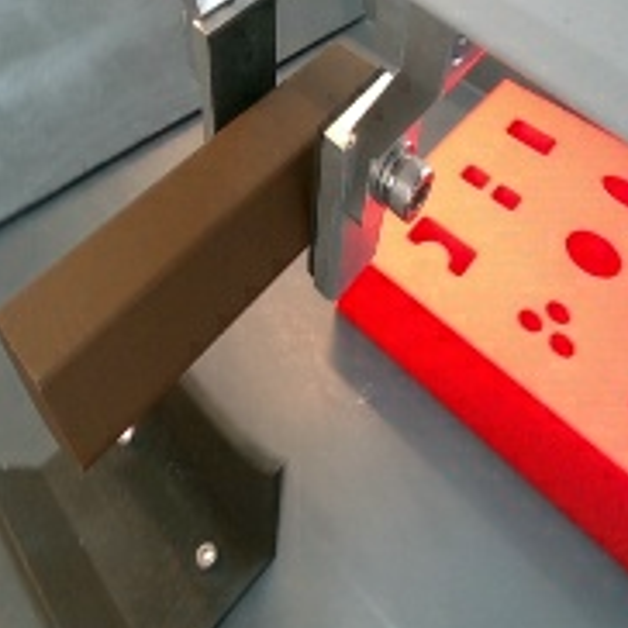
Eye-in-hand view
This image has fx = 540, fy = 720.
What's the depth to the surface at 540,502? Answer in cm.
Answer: 33.1 centimeters.
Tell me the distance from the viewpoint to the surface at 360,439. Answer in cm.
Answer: 33.8 centimeters.
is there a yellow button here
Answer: No.
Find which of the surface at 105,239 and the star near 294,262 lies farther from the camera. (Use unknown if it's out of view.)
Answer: unknown
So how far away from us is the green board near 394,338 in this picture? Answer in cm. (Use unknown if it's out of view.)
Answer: unknown
